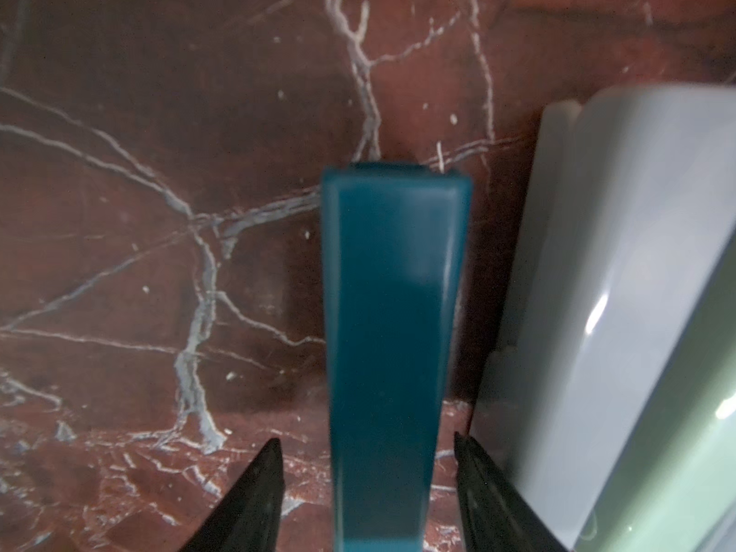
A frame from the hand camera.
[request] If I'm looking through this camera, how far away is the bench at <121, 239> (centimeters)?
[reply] ~8.7 cm
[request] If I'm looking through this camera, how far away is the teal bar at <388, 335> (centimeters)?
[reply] ~6.5 cm
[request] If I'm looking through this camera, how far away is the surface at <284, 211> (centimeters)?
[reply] ~8.6 cm
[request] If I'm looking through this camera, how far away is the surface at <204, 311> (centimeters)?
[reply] ~9.6 cm
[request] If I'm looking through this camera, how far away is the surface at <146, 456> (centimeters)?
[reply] ~11.5 cm
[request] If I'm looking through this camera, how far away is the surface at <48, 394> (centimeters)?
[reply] ~10.4 cm
